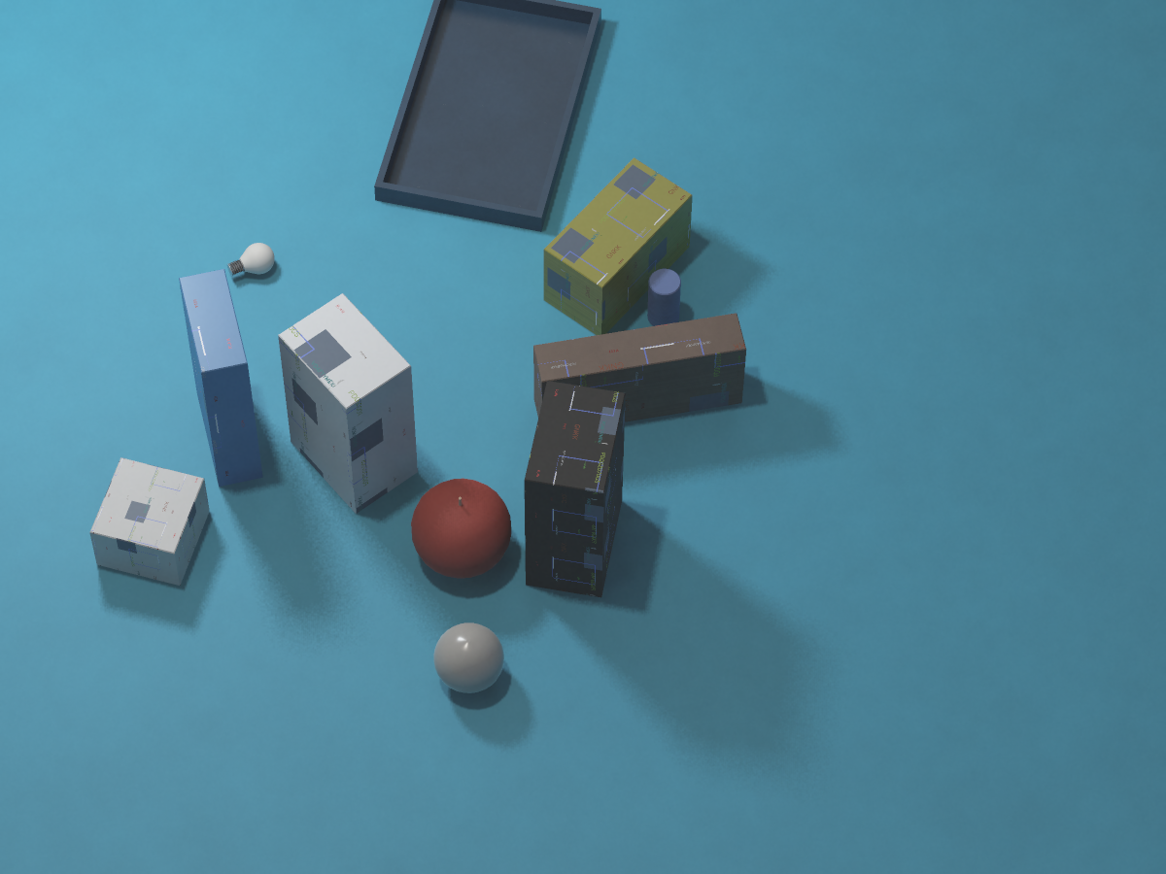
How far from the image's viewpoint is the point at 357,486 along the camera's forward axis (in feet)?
9.553

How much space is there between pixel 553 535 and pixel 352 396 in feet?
0.643

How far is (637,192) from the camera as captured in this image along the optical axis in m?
3.027

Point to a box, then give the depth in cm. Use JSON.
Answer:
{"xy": [573, 488], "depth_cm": 276.7}

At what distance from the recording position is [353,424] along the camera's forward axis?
2833mm

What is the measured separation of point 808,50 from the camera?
3.210 m

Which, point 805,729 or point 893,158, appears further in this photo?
point 893,158

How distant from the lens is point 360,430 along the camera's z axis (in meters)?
2.849

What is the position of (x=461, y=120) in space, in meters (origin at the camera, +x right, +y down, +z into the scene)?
(-0.109, -0.283, 3.160)

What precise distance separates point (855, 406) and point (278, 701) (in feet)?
1.826

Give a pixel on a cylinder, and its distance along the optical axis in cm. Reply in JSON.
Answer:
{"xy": [664, 297], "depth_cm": 300.5}

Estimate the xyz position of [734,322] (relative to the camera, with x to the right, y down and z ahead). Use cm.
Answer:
(12.6, -9.5, 294.9)

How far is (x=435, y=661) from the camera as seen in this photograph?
2.833 metres

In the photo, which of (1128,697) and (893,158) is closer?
(1128,697)

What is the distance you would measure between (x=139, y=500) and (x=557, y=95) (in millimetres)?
572

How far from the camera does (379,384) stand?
9.249 ft

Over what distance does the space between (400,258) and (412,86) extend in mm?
174

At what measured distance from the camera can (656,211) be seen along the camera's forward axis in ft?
9.897
